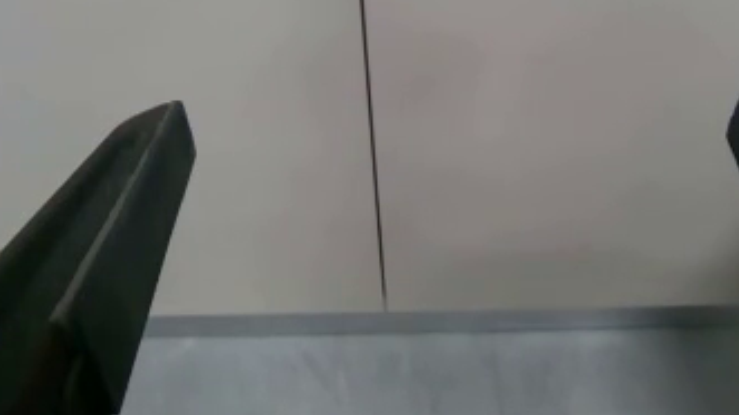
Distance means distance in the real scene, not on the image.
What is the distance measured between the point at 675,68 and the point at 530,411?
0.460 m

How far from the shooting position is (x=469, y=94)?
592 millimetres

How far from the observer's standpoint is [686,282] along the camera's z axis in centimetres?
77.1

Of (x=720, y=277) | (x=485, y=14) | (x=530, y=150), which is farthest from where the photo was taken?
(x=720, y=277)

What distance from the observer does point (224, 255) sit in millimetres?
747

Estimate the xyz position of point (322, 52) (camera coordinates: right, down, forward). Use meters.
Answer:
(-0.036, -0.121, 0.564)

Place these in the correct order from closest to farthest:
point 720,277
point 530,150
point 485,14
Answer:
1. point 485,14
2. point 530,150
3. point 720,277

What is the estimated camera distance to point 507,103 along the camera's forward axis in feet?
1.965

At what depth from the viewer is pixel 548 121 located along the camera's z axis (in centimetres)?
61.3

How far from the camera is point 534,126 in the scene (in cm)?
61.5

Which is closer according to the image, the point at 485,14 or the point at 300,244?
the point at 485,14

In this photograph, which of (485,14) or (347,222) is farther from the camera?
(347,222)

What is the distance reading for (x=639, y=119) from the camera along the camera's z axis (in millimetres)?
608

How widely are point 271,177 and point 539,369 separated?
0.438 m

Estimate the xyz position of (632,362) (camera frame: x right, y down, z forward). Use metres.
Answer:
(0.324, 0.190, 0.895)

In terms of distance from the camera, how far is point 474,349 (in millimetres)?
923

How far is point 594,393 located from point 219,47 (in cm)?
59.8

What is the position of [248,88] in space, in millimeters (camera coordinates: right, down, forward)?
(-97, -97, 590)

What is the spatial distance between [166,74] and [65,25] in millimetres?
80

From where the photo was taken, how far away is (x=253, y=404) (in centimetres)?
88.5

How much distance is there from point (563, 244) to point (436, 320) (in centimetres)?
25.0

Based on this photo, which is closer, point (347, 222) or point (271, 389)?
point (347, 222)

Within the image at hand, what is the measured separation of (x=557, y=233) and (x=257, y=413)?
1.354 ft
